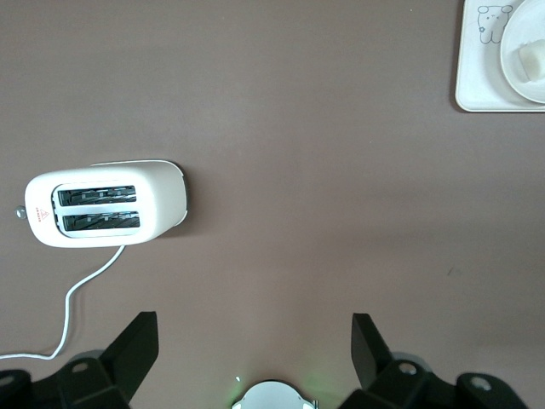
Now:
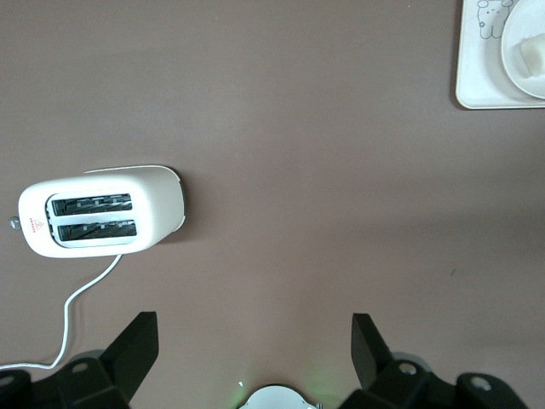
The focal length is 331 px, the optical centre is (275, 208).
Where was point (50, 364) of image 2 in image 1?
[50, 354]
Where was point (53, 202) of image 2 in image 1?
[59, 192]
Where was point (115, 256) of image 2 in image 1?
[118, 247]
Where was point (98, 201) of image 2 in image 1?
[102, 193]
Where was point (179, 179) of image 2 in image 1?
[182, 174]
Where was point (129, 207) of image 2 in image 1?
[133, 199]
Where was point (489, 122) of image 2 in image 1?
[487, 125]
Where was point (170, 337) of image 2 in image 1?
[169, 331]
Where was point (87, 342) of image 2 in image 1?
[87, 333]
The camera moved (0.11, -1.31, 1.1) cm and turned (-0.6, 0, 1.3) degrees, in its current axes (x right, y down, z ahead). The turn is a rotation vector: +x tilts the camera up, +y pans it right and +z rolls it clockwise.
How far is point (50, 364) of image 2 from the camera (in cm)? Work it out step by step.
In image 1: (50, 354)
Lens distortion: small
Without the rotation = (50, 354) rotated by (0.6, 0, -1.3) degrees = (54, 355)
Disparity in y = 355 − 364 = -9 px, too small to triangulate
Depth ≈ 75.2 cm
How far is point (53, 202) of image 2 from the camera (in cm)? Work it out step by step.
In image 1: (59, 192)
Lens distortion: small
Without the rotation = (59, 192) rotated by (0.6, 0, -1.3) degrees = (59, 193)
Disparity in y = 193 − 202 = -9 px, too small to triangulate
Depth ≈ 51.6 cm
